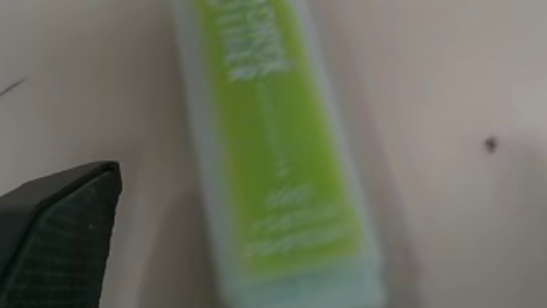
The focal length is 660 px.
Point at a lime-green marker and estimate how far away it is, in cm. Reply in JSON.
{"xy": [294, 240], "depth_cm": 9.1}
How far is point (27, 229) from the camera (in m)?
0.07
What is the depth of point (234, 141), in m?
0.10
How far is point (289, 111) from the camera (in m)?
0.10
